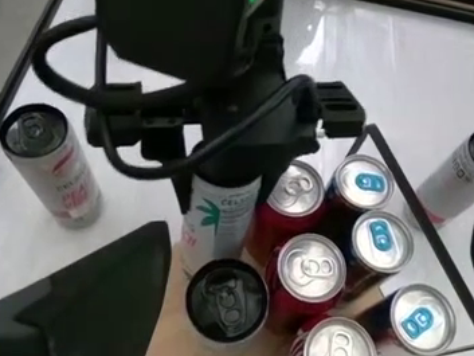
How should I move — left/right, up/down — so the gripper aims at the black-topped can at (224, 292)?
4.6 centimeters to the left / 11.9 centimeters down.
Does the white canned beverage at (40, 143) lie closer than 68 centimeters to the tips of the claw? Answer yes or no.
Yes.
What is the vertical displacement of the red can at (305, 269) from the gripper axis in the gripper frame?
13.1 centimeters down.
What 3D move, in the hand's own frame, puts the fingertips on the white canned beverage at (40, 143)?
21.0 centimeters to the left / 4.9 centimeters down / 25.5 centimeters forward.
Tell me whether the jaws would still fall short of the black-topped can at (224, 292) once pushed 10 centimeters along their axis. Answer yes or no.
Yes.
